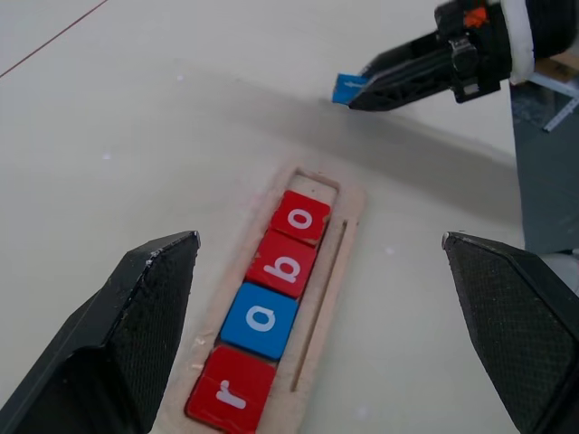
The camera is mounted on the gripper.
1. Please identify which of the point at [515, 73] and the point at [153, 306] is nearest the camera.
The point at [153, 306]
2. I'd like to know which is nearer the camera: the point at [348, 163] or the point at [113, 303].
The point at [113, 303]
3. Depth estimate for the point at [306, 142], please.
25.9 centimeters
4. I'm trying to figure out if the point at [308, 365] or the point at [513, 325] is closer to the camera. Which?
The point at [513, 325]
